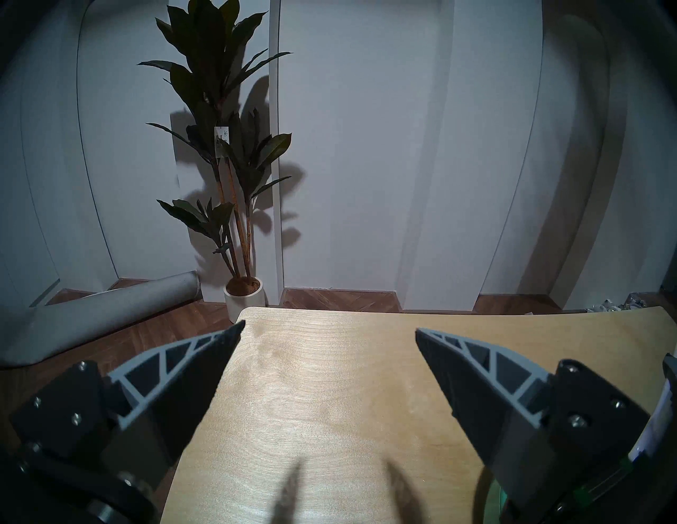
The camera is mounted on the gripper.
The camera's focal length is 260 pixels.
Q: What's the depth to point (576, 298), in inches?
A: 62.9 inches
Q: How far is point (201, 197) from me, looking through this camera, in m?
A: 1.294 meters
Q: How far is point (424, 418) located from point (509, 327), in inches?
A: 10.8 inches
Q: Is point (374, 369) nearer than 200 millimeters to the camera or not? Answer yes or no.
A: no
